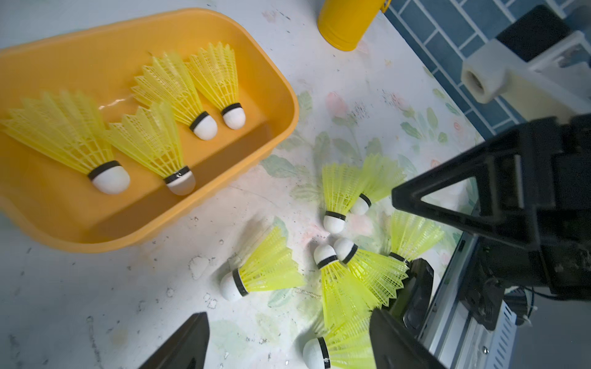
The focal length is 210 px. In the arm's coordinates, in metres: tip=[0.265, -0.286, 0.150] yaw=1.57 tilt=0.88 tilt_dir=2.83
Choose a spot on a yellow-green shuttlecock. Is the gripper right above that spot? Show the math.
Yellow-green shuttlecock: at (267, 272)
Where the gripper would land: (246, 295)
Gap right in the image ≈ 0.017 m
Gap up in the image ≈ 0.020 m
Image right, in the arm's axes = (cos(yaw), sin(yaw)) = (cos(1.57), sin(1.57)) = (0.001, 1.000)
Image up, in the arm's axes = (-sin(yaw), cos(yaw)) = (-1.000, 0.001)
Move = gap right × image right + gap up × image up = 0.017 × (0.001, 1.000) + 0.020 × (-1.000, 0.001) = (-0.020, 0.017) m
Target = tip + move = (0.265, -0.286) + (-0.020, 0.017) = (0.245, -0.269) m
Length of the move = √((-0.020)² + 0.017²) = 0.026 m
Lined up (within 0.02 m)? 0.026 ≥ 0.02, so no
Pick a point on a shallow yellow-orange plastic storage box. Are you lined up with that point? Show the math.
Shallow yellow-orange plastic storage box: at (77, 219)
Where the gripper would land: (246, 295)
Gap right in the image ≈ -0.152 m
Gap up in the image ≈ 0.062 m
Image right, in the arm's axes = (cos(yaw), sin(yaw)) = (cos(1.57), sin(1.57)) = (0.001, 1.000)
Image up, in the arm's axes = (-sin(yaw), cos(yaw)) = (-1.000, 0.001)
Move = gap right × image right + gap up × image up = -0.152 × (0.001, 1.000) + 0.062 × (-1.000, 0.001) = (-0.062, -0.152) m
Target = tip + move = (0.265, -0.286) + (-0.062, -0.152) = (0.203, -0.438) m
Length of the move = √((-0.062)² + (-0.152)²) = 0.164 m
Lined up (within 0.02 m)? 0.164 ≥ 0.02, so no
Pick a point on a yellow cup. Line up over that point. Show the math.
Yellow cup: at (345, 17)
Where the gripper would land: (246, 295)
Gap right in the image ≈ 0.133 m
Gap up in the image ≈ 0.399 m
Image right, in the arm's axes = (cos(yaw), sin(yaw)) = (cos(1.57), sin(1.57)) = (0.001, 1.000)
Image up, in the arm's axes = (-sin(yaw), cos(yaw)) = (-1.000, 0.001)
Move = gap right × image right + gap up × image up = 0.133 × (0.001, 1.000) + 0.399 × (-1.000, 0.001) = (-0.399, 0.133) m
Target = tip + move = (0.265, -0.286) + (-0.399, 0.133) = (-0.134, -0.153) m
Length of the move = √((-0.399)² + 0.133²) = 0.421 m
Lined up before the move (within 0.02 m)? 0.421 ≥ 0.02, so no
